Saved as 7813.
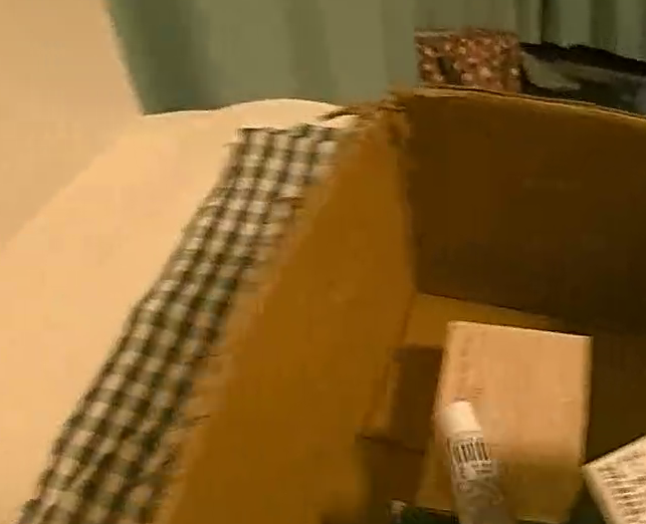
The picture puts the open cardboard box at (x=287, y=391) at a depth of 21.7 cm.
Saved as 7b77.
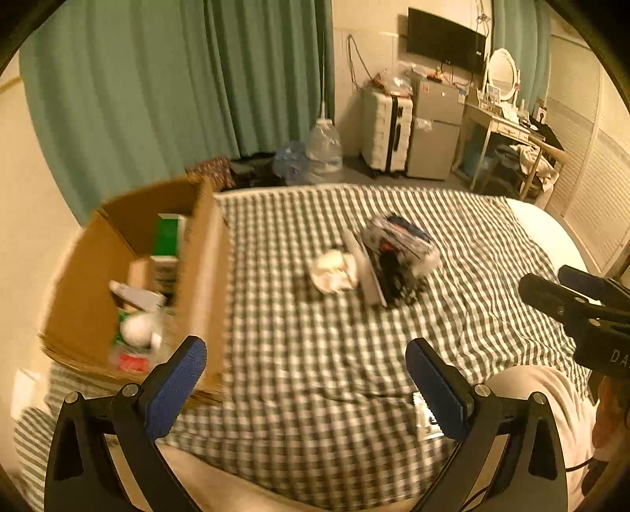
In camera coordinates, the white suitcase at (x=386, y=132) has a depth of 131.5 cm.
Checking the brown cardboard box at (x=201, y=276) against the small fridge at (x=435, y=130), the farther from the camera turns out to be the small fridge.
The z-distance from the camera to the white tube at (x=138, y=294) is 28.9 cm.
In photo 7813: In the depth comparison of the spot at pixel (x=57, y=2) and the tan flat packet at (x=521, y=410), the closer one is the tan flat packet at (x=521, y=410).
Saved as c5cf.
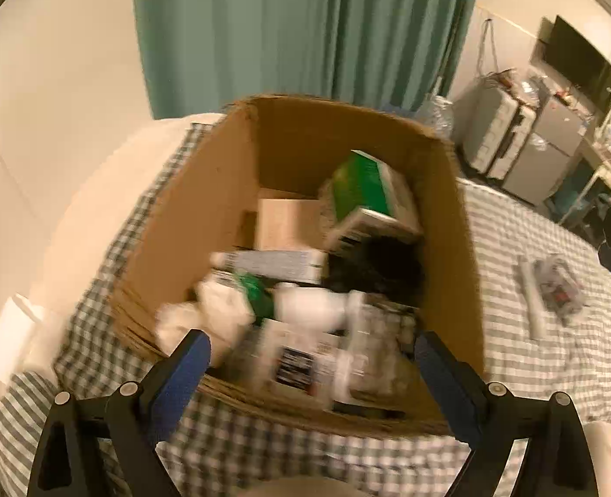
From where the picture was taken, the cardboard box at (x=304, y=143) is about 28.0 cm away.
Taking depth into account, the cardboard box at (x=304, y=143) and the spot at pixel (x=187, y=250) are 16.8 cm apart.
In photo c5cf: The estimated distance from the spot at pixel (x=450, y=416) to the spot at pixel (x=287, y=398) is 12.9 cm.
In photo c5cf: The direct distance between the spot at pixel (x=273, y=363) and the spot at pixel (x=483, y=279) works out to 29.2 cm.
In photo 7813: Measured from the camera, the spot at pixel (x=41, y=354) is 36.8 cm away.
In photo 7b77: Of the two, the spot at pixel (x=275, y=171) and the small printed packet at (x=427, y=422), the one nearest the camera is the small printed packet at (x=427, y=422).
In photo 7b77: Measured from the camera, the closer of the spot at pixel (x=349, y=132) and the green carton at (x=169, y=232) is the green carton at (x=169, y=232).
